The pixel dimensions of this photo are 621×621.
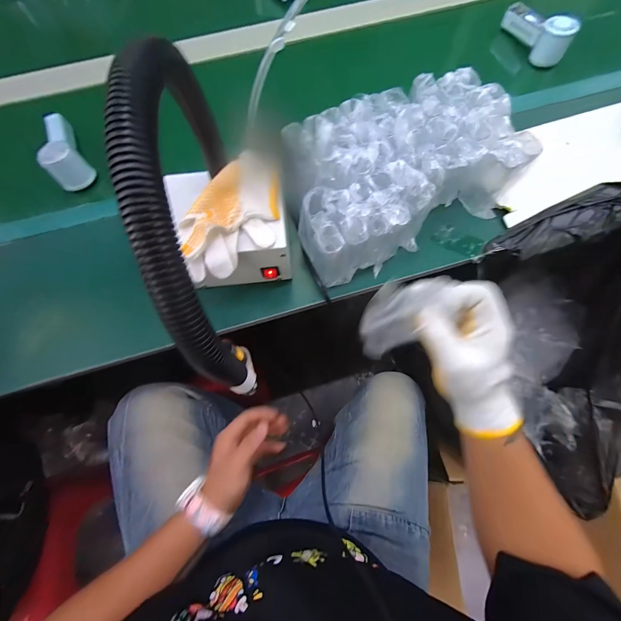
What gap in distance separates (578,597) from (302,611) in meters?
0.237

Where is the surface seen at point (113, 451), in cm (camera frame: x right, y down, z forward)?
(-31.8, 22.8, 47.7)

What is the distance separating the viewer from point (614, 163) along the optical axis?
519 millimetres

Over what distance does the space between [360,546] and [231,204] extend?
1.480 feet

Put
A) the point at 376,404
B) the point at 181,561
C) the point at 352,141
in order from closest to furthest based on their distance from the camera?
the point at 181,561, the point at 352,141, the point at 376,404

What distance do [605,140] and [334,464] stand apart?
764 mm

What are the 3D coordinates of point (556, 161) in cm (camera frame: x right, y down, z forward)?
(43.7, -26.5, 52.6)

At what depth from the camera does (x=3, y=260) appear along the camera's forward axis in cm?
56.7

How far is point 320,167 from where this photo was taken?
16.39 inches

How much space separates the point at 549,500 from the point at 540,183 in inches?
19.41

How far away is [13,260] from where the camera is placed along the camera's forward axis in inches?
23.19

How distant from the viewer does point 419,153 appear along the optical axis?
1.361 ft

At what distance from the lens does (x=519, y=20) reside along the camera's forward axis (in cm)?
61.3

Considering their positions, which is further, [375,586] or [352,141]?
[352,141]

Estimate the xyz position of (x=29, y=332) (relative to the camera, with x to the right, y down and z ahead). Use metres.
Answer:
(-0.628, 0.049, 0.661)

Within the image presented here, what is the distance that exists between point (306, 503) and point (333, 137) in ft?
1.928

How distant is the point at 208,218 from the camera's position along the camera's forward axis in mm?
360

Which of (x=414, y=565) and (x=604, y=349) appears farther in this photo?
(x=604, y=349)

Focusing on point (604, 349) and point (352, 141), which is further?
point (604, 349)

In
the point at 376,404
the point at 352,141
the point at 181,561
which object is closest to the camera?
the point at 181,561

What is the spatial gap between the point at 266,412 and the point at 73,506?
2.580 feet

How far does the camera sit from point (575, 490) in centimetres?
62.7

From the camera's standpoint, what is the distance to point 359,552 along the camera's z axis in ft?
1.152
